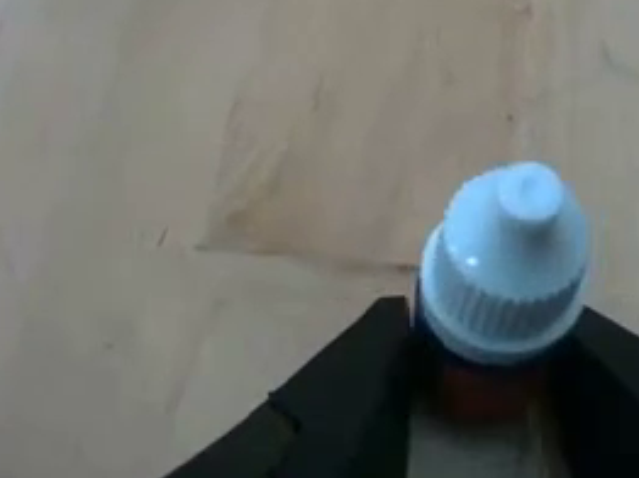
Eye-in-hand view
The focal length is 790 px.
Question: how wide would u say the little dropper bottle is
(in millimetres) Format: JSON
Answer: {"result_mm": 18}

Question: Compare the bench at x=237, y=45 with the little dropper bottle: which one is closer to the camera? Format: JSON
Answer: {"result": "little dropper bottle"}

